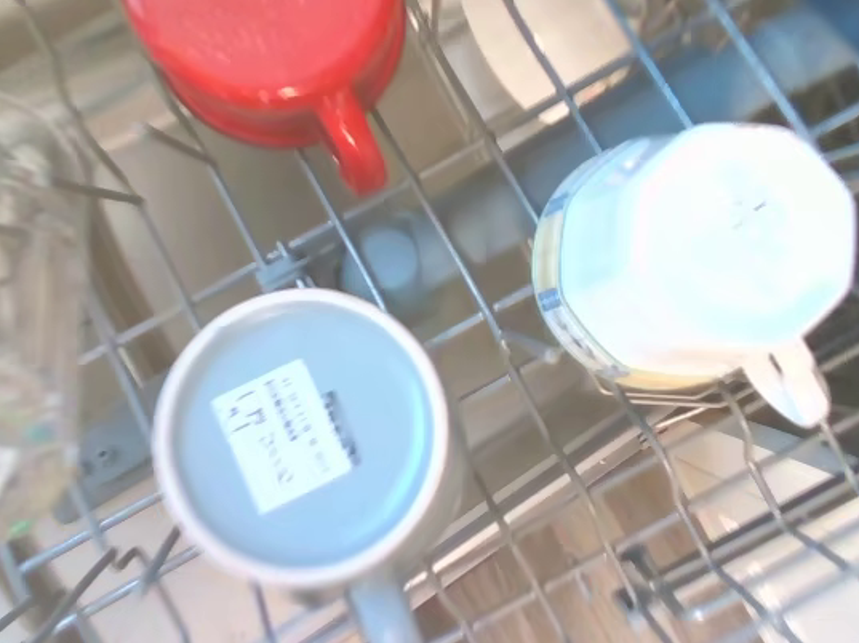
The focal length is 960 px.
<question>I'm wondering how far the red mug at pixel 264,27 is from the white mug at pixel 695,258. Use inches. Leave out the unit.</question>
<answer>5.4</answer>
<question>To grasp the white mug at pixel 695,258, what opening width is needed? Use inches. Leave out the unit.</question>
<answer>4.0</answer>
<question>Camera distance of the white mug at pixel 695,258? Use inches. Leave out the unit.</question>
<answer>10.2</answer>
